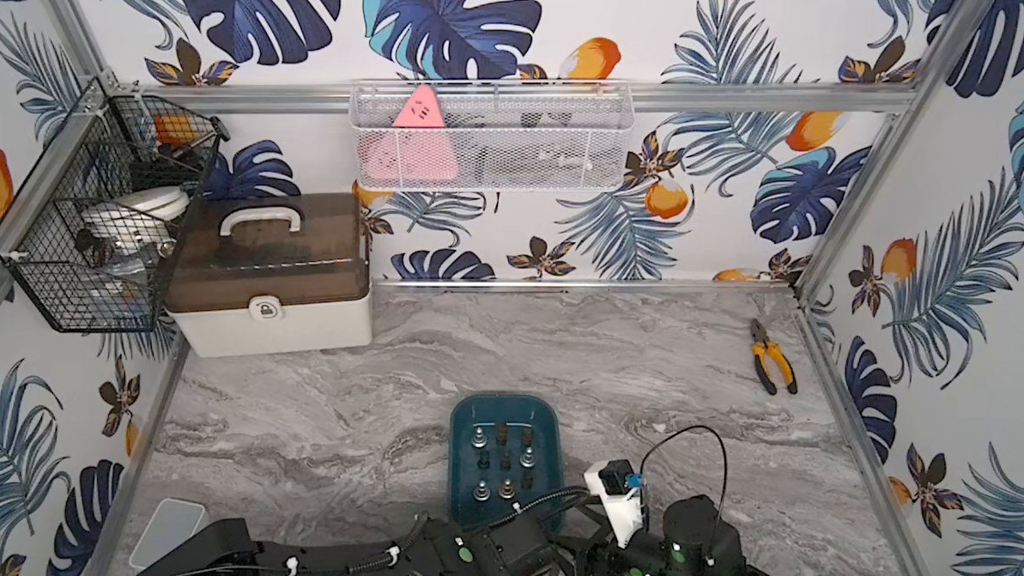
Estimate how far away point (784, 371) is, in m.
1.10
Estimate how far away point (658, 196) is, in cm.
111.5
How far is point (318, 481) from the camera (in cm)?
98.0
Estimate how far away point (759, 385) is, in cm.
109.6
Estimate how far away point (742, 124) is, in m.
1.01
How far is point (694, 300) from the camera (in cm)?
122.4
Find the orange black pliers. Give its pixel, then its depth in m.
(765, 351), 1.132 m
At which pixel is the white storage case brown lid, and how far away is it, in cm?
(263, 273), 104.1 cm
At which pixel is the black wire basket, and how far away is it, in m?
(88, 233), 0.860 m
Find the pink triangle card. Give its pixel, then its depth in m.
(419, 135), 0.942 m
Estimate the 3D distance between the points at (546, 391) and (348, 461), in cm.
34.8
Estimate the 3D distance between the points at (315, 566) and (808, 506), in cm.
78.2
